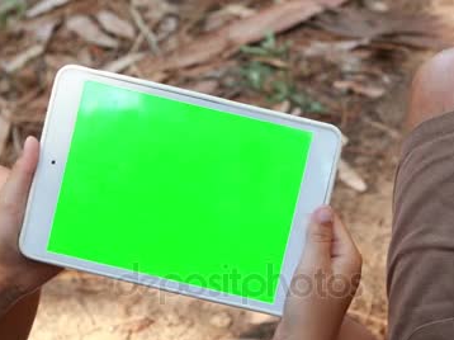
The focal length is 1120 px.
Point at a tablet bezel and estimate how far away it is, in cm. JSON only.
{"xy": [60, 154], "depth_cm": 77.3}
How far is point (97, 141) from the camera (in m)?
0.778
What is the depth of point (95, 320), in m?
0.991
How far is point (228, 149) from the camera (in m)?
0.780
